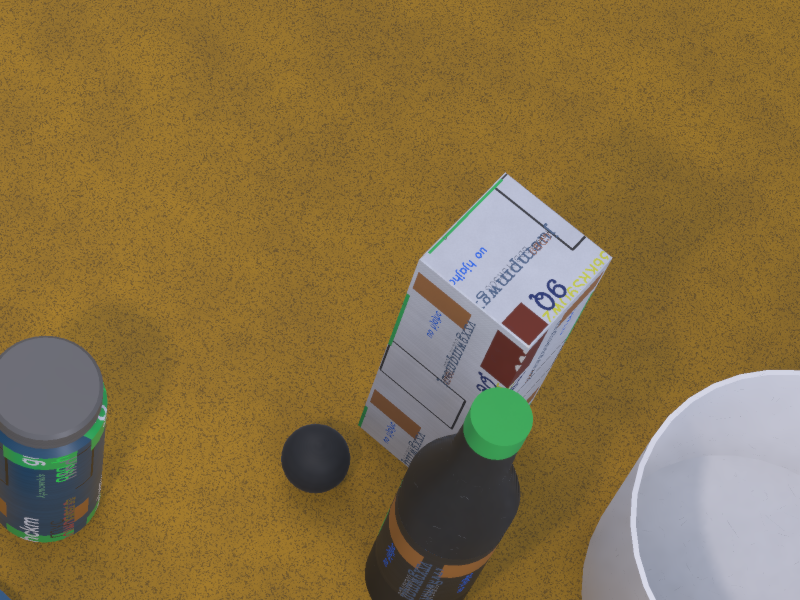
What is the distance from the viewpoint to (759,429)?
1.124m

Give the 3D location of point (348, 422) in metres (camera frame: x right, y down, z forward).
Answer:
(-0.031, 0.073, 1.129)

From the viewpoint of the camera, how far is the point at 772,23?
1.320 meters

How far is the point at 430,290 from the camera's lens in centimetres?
95.9

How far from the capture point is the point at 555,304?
94.5cm

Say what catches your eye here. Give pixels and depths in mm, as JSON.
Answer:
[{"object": "box", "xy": [481, 316], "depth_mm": 942}, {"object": "ball", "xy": [315, 458], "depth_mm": 1074}]

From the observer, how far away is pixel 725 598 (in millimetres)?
1114

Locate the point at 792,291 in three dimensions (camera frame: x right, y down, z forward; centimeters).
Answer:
(25.3, -0.5, 122.3)

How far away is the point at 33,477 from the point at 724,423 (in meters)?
0.402

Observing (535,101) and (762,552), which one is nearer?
(762,552)

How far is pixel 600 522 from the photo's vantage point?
43.54 inches

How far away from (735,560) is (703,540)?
0.87 inches

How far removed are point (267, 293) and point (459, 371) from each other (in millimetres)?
201

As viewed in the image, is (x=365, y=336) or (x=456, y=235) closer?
(x=456, y=235)

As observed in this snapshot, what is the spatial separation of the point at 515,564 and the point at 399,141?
29.0cm

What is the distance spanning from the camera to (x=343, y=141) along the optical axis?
1.218 meters

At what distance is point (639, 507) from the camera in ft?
3.710

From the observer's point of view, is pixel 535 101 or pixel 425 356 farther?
pixel 535 101
